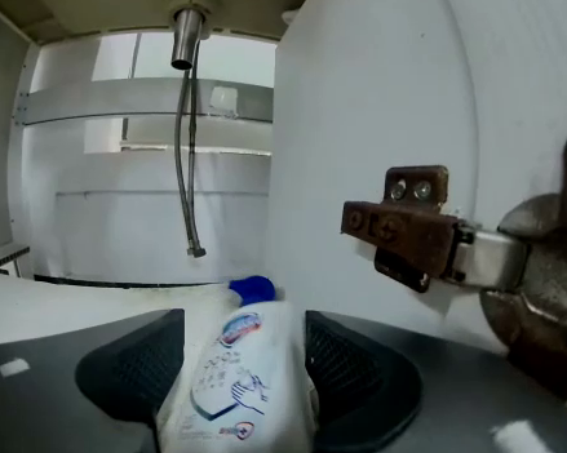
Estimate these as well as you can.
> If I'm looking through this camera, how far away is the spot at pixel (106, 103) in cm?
25.6 cm.
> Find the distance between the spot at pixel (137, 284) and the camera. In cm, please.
41.9 cm.
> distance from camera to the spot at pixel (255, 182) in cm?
45.3 cm.
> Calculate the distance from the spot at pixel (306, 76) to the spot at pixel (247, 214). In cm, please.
35.6 cm.
